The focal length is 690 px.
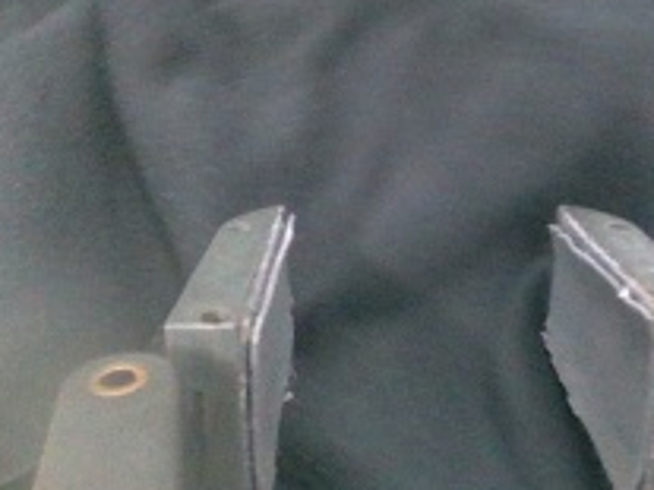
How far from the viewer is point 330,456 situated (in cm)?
11.0

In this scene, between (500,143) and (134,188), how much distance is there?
78mm

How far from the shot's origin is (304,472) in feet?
0.36

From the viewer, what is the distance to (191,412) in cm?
7.0

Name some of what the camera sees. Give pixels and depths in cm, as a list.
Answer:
- garment [402,61]: 14.3 cm

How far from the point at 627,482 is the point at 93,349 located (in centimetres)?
9.4

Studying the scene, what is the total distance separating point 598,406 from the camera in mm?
83

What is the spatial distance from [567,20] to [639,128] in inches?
1.03

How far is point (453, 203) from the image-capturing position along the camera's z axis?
0.12m

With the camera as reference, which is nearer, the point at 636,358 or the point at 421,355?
the point at 636,358

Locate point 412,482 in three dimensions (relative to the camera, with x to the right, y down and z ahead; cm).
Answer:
(1.3, 3.6, 10.5)

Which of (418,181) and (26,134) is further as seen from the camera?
(26,134)

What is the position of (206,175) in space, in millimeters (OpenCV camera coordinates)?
(-24, -14, 138)

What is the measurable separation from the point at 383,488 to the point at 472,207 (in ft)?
0.16

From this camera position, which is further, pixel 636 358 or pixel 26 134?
pixel 26 134

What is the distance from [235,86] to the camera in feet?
0.49

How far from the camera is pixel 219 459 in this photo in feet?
0.24

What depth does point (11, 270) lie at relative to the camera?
0.14 metres
